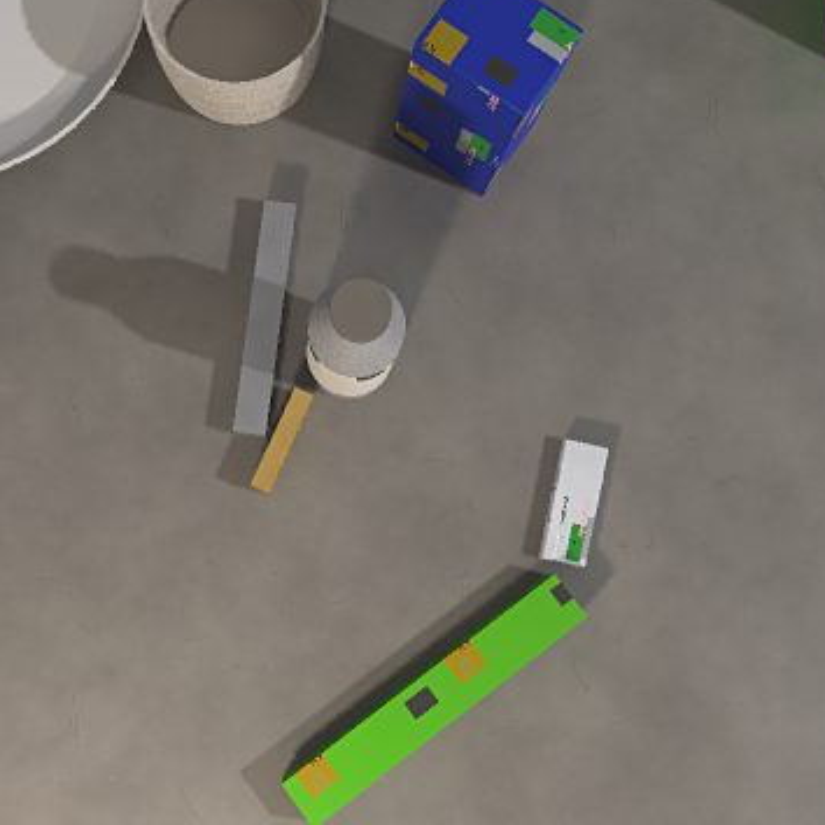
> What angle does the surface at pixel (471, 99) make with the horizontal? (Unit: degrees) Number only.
90
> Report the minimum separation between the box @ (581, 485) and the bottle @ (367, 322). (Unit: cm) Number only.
10.9
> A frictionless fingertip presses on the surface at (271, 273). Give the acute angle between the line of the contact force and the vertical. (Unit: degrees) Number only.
1
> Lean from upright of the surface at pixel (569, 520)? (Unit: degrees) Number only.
90
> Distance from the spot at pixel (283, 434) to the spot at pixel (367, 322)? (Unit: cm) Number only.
14.2
